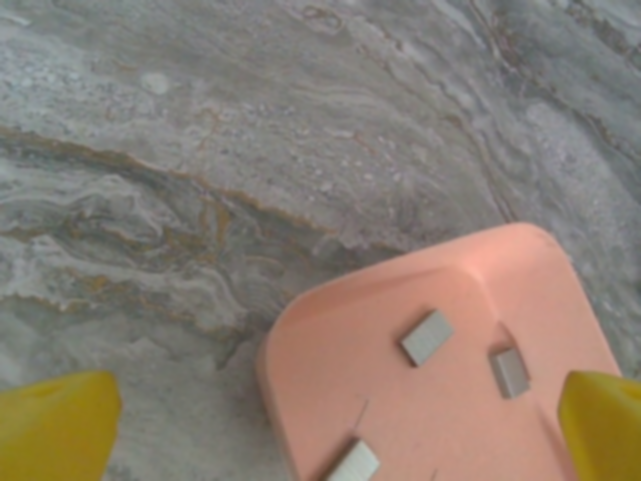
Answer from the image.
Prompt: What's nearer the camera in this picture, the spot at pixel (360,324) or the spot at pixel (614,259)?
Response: spot at pixel (360,324)

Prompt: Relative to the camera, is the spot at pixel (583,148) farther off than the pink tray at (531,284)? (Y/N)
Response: Y

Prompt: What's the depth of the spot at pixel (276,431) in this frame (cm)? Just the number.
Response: 16.0

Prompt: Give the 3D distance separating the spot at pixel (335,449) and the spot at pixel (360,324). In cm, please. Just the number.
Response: 4.7

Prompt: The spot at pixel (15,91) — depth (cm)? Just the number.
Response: 16.3

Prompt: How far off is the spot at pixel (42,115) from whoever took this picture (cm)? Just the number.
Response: 16.4

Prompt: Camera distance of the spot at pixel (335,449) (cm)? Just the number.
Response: 16.6

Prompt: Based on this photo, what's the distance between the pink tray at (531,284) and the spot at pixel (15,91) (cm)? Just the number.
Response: 21.7

